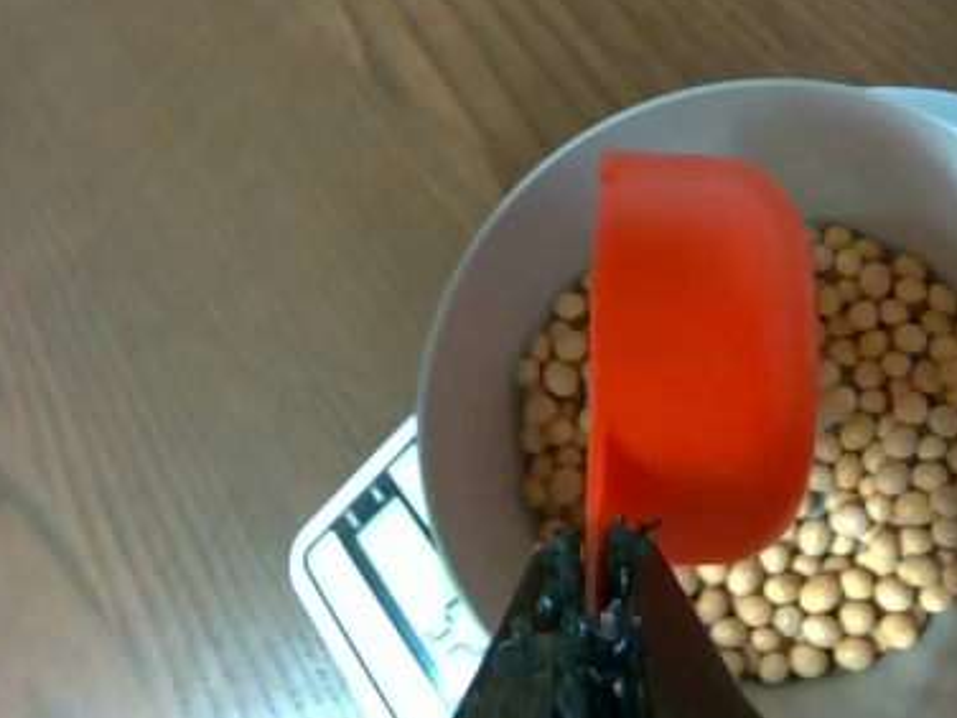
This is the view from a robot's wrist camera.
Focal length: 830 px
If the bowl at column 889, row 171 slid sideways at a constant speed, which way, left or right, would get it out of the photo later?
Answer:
Left
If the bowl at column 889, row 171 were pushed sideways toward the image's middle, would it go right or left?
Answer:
Left
